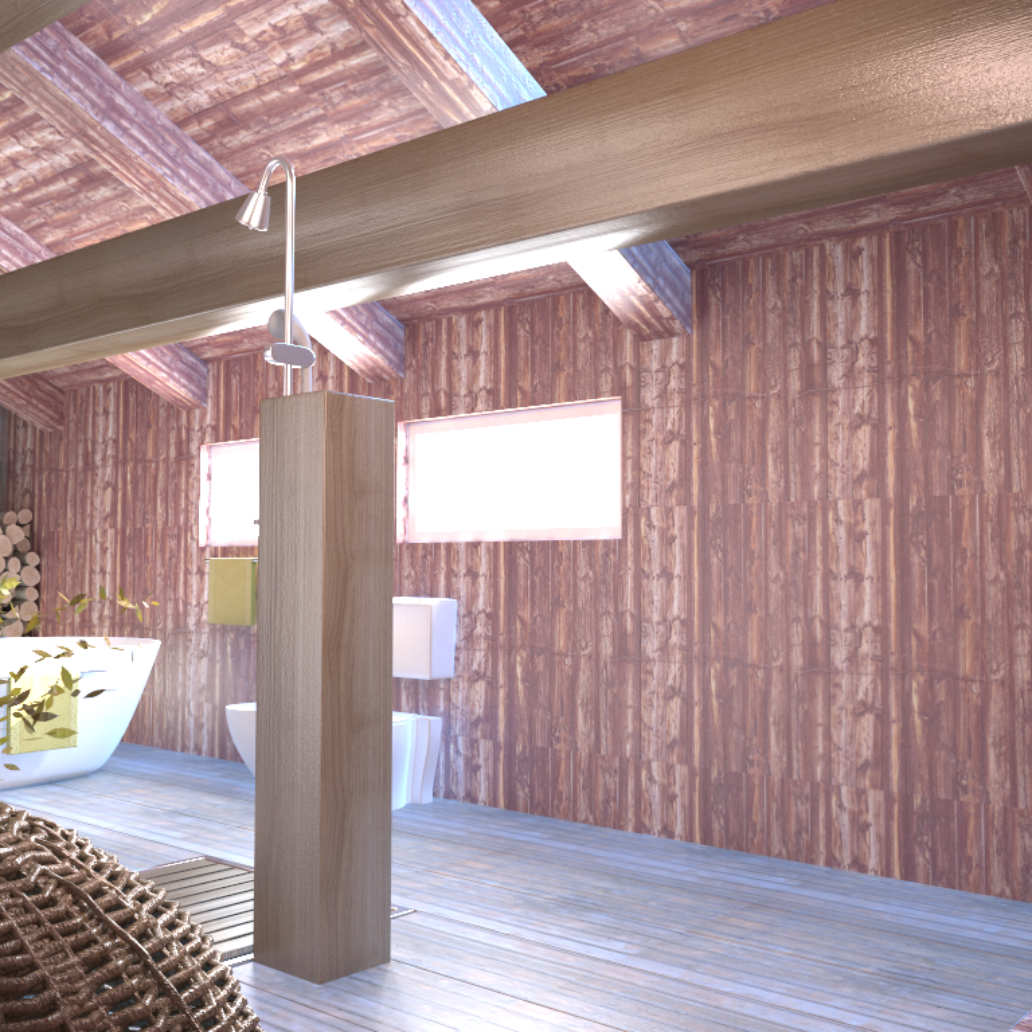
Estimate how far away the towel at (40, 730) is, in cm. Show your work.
Opposite edges: (38, 667), (38, 751)
True span ≈ 38.3 cm
Apparent span = 751 − 667 = 84 px
Focal length ≈ 1190 px
Depth = focal length × true span ÷ apparent span = 1190 × 38.3 ÷ 84 = 542.6 cm
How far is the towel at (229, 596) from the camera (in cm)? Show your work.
Opposite edges: (232, 558), (232, 624)
True span ≈ 35.9 cm
Apparent span = 624 − 558 = 66 px
Depth = focal length × true span ÷ apparent span = 1190 × 35.9 ÷ 66 = 647.3 cm
